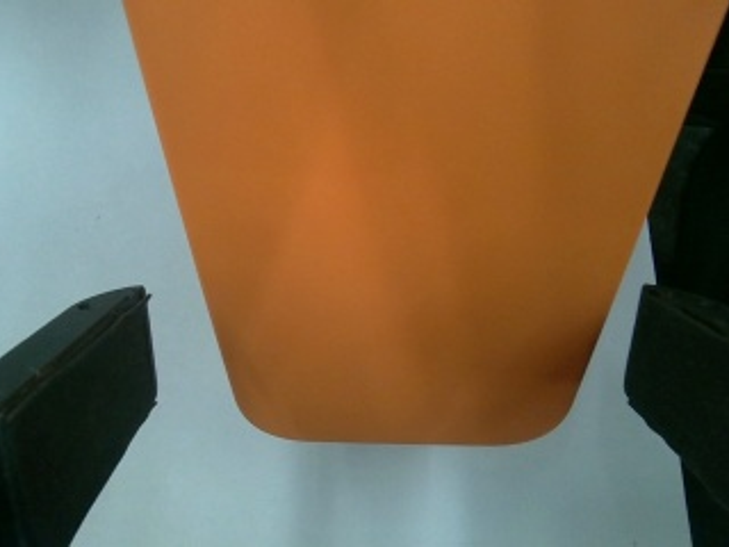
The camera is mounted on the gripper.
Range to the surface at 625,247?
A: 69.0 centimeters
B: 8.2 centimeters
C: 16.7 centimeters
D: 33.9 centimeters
B
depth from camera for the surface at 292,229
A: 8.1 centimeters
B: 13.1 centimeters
A
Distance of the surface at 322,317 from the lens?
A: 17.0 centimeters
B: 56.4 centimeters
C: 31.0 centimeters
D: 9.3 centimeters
D
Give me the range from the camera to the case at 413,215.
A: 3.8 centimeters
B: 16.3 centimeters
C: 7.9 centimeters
C
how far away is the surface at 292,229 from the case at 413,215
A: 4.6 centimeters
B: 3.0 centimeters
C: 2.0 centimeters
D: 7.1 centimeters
C
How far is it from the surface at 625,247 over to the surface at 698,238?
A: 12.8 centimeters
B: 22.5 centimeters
B
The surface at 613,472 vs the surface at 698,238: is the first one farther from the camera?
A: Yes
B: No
B
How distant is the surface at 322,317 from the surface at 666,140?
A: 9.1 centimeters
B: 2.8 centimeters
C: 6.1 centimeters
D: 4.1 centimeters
C
